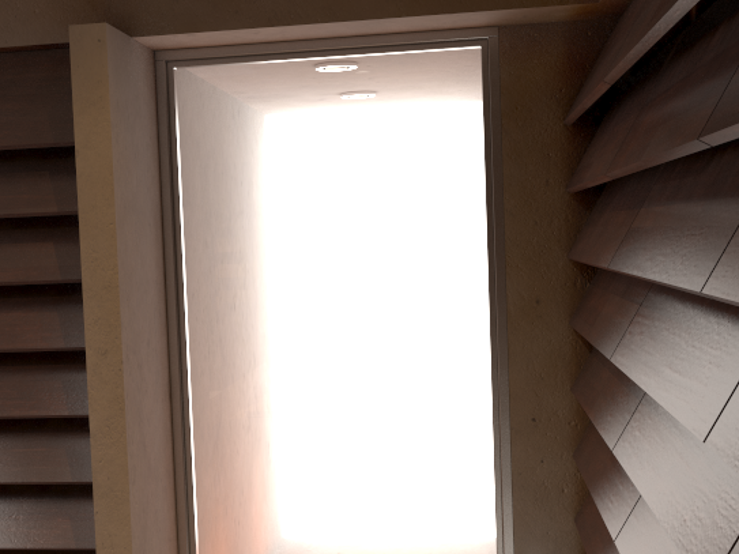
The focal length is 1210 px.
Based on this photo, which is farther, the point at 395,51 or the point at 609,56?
the point at 395,51

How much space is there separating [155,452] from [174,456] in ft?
0.71

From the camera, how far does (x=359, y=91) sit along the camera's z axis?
357 centimetres

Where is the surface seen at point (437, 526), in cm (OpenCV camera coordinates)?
(20, 74, 360)

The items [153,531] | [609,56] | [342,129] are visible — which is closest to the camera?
[609,56]

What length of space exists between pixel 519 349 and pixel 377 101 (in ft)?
2.72

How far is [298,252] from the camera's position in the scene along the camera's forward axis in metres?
3.60

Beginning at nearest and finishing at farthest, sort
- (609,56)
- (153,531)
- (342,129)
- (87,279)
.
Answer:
(609,56) → (87,279) → (153,531) → (342,129)

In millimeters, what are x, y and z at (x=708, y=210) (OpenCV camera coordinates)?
(484, -95, 1796)

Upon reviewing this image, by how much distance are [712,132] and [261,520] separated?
2473 millimetres

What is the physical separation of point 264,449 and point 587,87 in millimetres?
1414

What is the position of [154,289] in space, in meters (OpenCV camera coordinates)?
(-0.62, 0.04, 3.47)

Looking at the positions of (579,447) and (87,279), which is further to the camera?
(579,447)

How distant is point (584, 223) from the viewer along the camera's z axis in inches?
138

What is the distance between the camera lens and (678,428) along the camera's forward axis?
213cm

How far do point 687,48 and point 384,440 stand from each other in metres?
1.70

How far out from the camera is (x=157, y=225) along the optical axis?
3.53 meters

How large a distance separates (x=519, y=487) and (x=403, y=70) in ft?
4.14

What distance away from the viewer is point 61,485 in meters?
3.41

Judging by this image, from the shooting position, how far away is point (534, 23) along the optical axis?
350 cm

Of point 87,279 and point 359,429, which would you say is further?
point 359,429

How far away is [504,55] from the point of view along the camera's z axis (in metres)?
3.51

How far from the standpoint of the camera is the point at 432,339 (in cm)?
358
